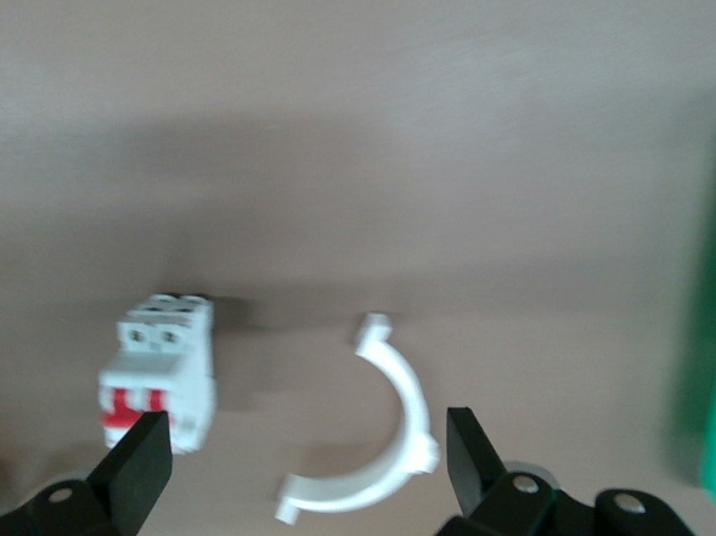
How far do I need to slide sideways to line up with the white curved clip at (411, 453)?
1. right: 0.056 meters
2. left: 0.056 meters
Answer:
1. right: 0.056 meters
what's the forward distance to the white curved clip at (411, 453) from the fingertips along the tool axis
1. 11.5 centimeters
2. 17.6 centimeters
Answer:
1. 11.5 centimeters
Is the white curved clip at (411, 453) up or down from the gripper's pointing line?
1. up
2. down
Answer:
2. down
